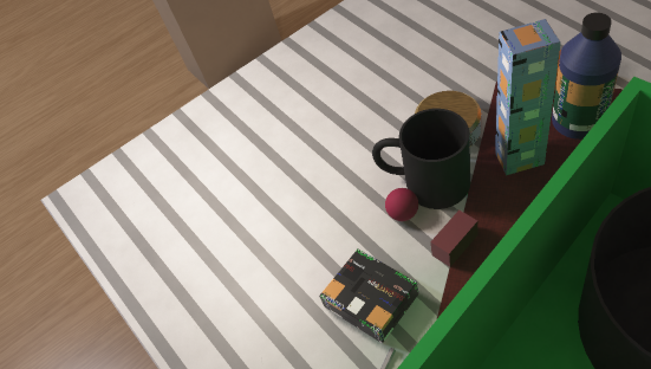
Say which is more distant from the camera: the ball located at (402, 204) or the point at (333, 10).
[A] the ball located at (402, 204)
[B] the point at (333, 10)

B

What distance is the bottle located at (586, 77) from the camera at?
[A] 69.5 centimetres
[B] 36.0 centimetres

A

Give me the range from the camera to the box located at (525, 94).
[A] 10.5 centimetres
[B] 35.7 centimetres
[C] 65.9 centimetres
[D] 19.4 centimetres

C

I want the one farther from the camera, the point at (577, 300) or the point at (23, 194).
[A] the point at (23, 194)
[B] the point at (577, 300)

A

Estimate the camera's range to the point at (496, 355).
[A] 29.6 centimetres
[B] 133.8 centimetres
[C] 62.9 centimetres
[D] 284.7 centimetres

C

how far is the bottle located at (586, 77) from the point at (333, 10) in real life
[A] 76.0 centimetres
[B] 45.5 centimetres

B

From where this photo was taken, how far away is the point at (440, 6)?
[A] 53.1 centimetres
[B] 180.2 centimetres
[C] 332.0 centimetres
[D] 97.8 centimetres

D

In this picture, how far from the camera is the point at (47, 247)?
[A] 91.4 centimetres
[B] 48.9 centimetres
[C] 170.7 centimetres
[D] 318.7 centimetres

C

